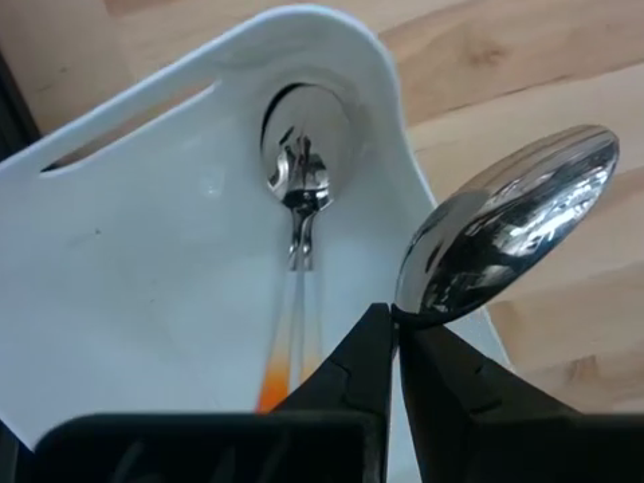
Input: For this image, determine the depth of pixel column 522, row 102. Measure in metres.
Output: 0.183
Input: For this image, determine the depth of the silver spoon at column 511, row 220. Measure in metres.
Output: 0.080
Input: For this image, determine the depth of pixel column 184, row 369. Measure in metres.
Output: 0.214
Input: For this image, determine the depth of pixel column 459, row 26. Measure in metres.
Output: 0.173
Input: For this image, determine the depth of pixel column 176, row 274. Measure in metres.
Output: 0.205
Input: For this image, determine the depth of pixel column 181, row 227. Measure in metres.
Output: 0.199
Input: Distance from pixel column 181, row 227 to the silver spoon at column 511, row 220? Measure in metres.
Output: 0.154
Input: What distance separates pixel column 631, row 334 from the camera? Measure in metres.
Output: 0.222
